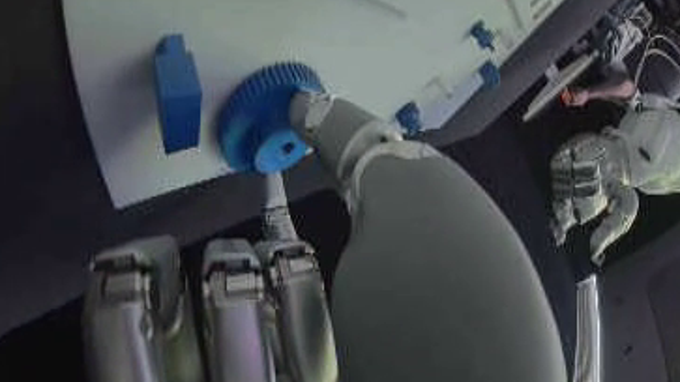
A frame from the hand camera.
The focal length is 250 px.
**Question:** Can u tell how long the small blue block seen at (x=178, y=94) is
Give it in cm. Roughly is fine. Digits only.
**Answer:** 3

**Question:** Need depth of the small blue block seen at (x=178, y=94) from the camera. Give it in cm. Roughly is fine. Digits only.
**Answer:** 6

